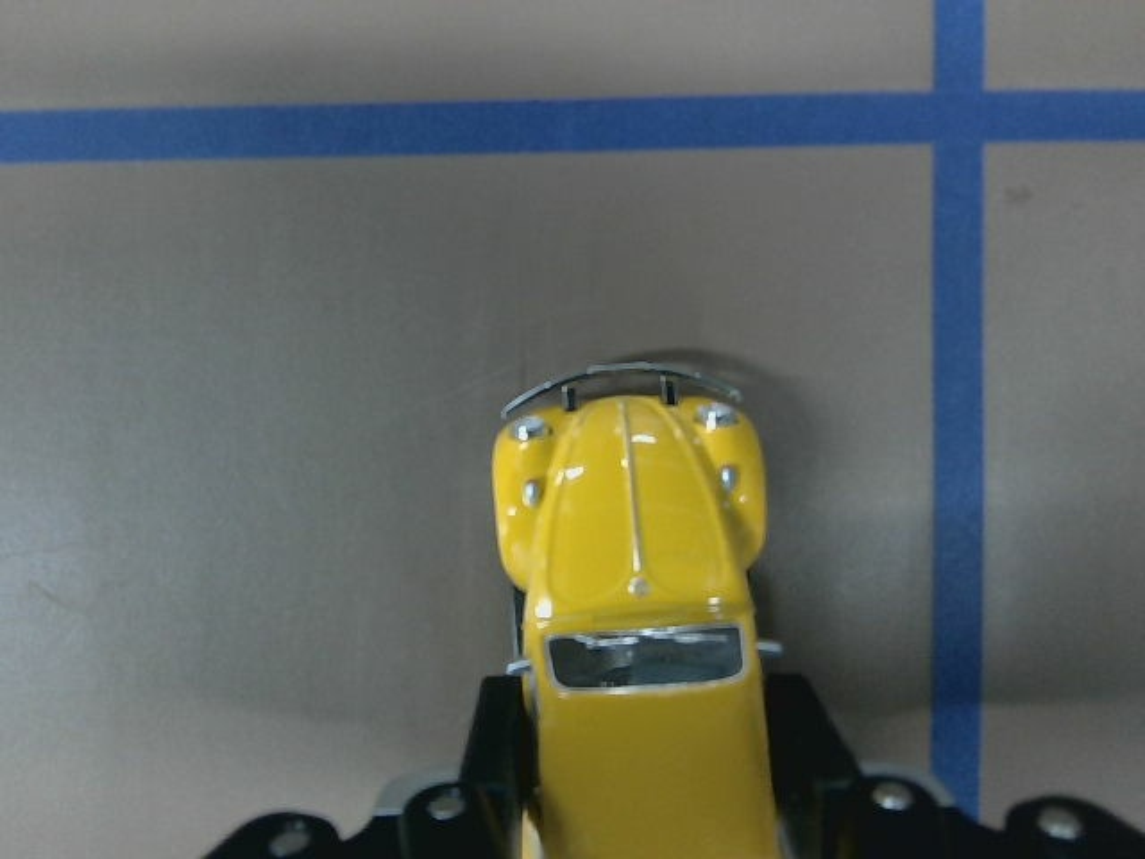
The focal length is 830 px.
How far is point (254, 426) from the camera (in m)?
0.165
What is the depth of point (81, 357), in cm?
16.4
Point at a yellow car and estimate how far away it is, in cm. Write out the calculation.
Location: (630, 493)
Opposite edges: (521, 618), (751, 609)
Apparent size = √((751 − 521)² + (618 − 609)²) = 230 px
True size ≈ 3.7 cm
Distance = focal length × true size / apparent size = 830 × 3.7 / 230 = 13.4 cm
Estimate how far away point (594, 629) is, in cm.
13.0
